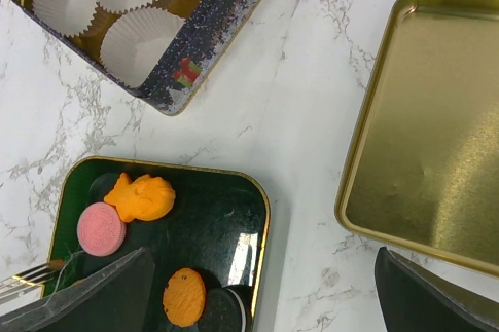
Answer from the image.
> Can you confirm the pink cookie at <100, 229> lies to the right of the end effector? (yes/no)
no
> In this wrist-cam shot, is the tray at <470, 168> right of the fingers? (yes/no)
yes
